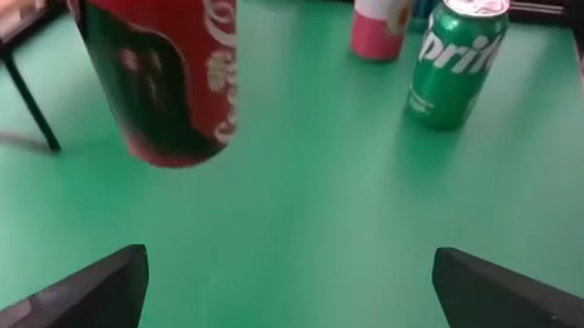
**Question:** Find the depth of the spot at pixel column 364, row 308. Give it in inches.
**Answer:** 11.9 in

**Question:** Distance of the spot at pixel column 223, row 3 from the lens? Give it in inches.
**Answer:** 6.4 in

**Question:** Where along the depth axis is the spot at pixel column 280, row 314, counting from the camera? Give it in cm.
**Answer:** 29.7 cm

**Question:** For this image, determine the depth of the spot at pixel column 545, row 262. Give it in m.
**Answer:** 0.335 m

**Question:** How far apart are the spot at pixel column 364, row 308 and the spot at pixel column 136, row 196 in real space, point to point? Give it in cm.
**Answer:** 22.3 cm

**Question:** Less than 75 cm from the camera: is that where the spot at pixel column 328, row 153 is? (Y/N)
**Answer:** Y

